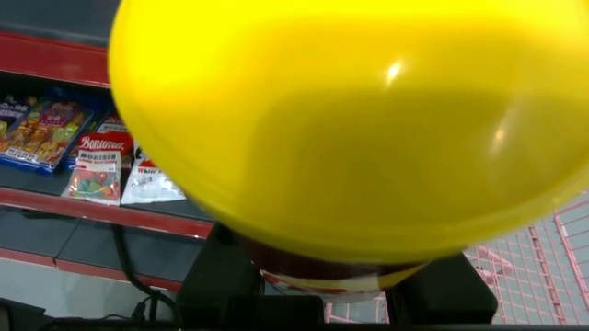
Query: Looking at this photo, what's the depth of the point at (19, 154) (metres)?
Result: 0.682 metres, roughly.
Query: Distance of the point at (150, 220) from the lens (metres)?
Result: Around 0.665 metres.
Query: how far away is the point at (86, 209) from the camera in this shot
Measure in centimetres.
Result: Roughly 67.0 centimetres from the viewpoint.
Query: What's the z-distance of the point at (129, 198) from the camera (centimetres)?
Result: The camera is 66.0 centimetres from the point at (129, 198).
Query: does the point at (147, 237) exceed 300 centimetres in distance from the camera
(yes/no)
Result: No.
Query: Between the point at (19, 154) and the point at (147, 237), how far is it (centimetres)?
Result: 45.0 centimetres
